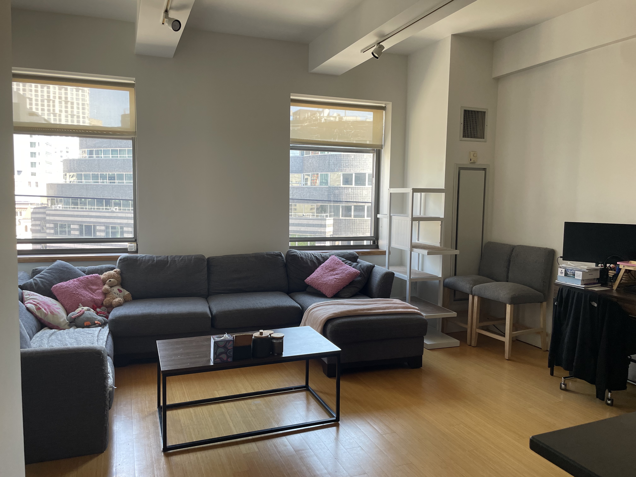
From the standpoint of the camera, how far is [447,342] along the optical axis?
4.38 metres

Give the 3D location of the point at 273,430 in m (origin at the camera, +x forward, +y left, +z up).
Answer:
(2.72, 0.26, -1.12)

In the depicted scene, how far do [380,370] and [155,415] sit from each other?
175 centimetres

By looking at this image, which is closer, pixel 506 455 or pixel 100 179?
pixel 506 455

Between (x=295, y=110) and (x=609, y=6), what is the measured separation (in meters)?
2.87

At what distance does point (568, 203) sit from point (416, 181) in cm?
152

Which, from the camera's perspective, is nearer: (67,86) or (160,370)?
(160,370)

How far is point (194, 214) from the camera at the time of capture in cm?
455

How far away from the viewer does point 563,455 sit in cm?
97

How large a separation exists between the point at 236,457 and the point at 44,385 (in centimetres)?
104

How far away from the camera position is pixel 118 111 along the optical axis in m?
4.34

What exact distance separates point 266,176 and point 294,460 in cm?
296

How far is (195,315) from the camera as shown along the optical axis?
12.2 ft

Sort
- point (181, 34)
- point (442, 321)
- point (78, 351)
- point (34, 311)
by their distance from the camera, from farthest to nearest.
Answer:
point (442, 321)
point (181, 34)
point (34, 311)
point (78, 351)

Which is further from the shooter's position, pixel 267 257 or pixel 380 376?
pixel 267 257

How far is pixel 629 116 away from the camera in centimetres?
361

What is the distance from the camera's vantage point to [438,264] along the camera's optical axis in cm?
476

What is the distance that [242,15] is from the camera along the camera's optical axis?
13.4 feet

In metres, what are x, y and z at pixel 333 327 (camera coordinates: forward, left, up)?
(3.50, -0.12, -0.67)

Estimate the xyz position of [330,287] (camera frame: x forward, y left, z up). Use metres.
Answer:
(4.34, -0.12, -0.45)

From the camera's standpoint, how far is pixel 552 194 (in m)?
4.28

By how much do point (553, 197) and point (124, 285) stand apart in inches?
154

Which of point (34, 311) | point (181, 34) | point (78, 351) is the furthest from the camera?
point (181, 34)
